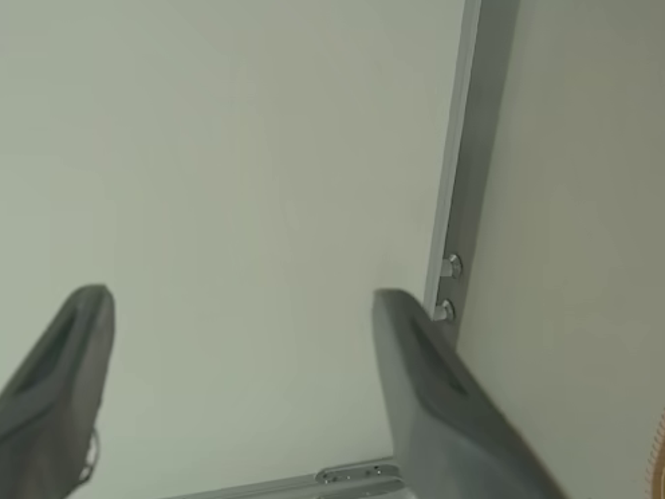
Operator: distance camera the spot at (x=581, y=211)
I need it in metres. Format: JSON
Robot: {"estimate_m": 0.783}
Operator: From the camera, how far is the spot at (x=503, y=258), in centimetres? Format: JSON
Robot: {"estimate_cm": 94.9}
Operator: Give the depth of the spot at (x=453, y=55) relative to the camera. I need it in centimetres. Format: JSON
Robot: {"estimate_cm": 83.0}
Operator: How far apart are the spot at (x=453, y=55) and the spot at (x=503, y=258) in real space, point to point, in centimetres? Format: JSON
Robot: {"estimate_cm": 28.6}
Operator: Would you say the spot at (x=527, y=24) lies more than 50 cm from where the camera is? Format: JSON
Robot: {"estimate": true}
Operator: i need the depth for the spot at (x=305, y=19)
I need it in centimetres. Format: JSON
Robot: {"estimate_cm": 75.0}
